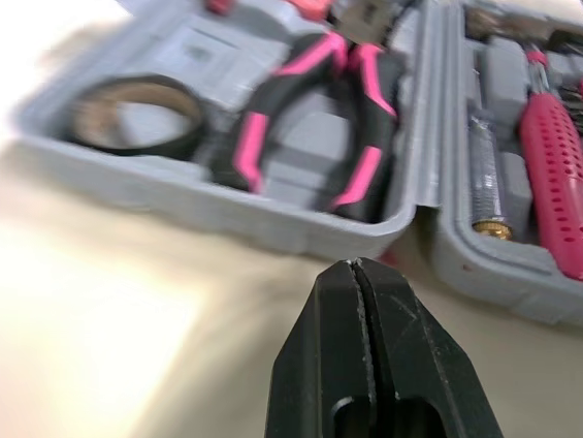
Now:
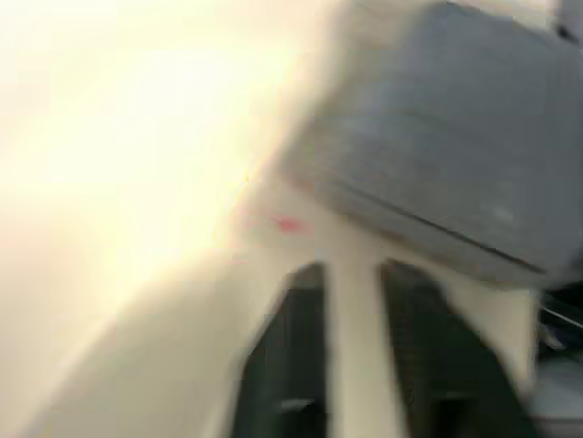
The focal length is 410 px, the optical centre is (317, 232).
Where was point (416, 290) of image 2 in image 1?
on the gripper
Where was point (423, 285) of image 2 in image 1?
on the gripper
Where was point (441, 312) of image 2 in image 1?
on the gripper
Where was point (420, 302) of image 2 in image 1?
on the gripper
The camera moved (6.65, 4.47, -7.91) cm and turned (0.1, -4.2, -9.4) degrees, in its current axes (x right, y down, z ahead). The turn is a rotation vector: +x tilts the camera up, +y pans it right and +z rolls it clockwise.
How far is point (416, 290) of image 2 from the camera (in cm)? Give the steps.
Match in image 1: it moves with the camera, so can't triangulate
Depth ≈ 7.8 cm
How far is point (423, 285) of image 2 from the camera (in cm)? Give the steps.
Match in image 1: it moves with the camera, so can't triangulate
Depth ≈ 8.1 cm
